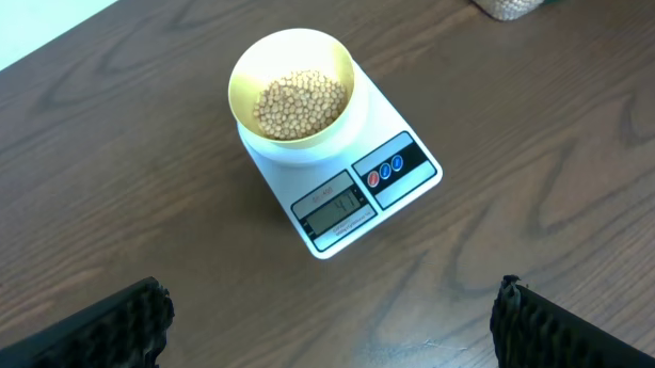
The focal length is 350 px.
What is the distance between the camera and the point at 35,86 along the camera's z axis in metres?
0.468

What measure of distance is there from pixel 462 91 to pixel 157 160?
14.04 inches

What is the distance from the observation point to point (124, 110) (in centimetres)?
43.5

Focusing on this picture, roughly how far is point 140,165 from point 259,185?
15.0cm

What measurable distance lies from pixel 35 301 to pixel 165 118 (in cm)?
23.8

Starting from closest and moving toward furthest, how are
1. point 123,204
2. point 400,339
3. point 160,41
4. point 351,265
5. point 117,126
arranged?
point 400,339, point 351,265, point 123,204, point 117,126, point 160,41

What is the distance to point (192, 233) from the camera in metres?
0.370

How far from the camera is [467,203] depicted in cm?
34.0

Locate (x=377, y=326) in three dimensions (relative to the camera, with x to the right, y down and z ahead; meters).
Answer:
(0.046, 0.131, 0.316)

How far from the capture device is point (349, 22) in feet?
1.412

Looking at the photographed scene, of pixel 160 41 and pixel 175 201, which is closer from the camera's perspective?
pixel 175 201

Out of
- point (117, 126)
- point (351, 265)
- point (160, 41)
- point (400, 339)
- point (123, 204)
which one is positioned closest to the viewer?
point (400, 339)

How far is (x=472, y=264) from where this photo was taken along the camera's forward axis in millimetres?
322

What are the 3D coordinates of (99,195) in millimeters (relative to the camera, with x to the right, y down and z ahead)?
(-262, 13, 400)

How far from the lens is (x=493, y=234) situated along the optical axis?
0.328 metres

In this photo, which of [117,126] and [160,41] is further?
[160,41]

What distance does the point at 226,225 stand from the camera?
14.48 inches

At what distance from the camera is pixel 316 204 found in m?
0.340

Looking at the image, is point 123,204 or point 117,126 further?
point 117,126

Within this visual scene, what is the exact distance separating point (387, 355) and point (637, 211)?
10.59 inches

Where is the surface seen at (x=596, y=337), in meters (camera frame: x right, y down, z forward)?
(0.051, 0.029, 0.063)

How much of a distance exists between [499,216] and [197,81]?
0.379 m

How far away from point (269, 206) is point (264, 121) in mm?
89
